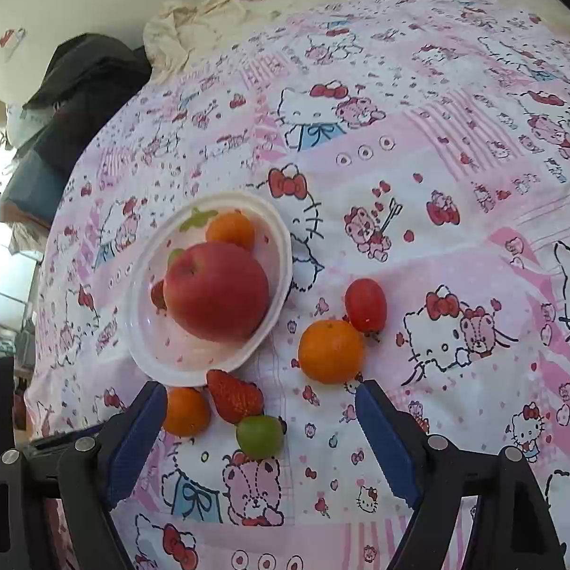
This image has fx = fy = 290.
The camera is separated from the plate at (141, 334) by 29 cm.
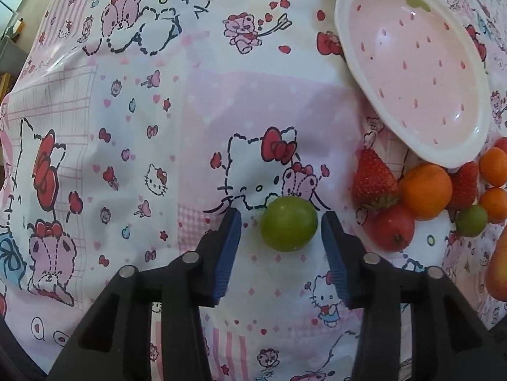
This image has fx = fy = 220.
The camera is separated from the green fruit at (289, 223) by 12 cm.
